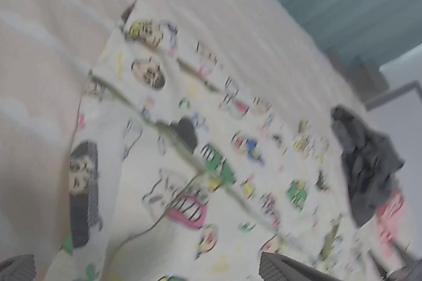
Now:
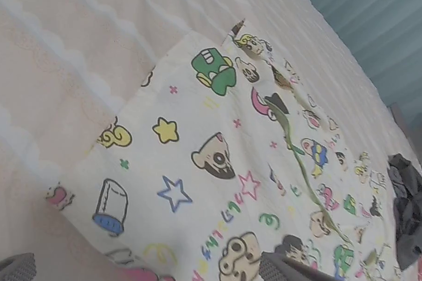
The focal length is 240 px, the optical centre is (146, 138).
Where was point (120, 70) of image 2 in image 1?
out of view
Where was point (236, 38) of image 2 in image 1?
[126, 29]
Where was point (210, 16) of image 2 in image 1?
[90, 5]
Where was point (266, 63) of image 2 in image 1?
[168, 55]
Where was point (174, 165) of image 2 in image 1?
hidden
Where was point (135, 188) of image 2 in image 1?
out of view
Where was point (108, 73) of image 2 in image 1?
out of view
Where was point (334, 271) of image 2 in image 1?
out of view
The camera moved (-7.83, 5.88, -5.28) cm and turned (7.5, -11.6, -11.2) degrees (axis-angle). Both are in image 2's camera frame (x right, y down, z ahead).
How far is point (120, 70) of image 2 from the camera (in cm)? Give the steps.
Same point in image 1: out of view, so can't triangulate
Estimated depth ≈ 20.5 cm
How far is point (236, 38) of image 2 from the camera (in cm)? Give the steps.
Same point in image 1: (126, 29)
Lens distortion: too large to triangulate
Estimated depth ≈ 31.7 cm
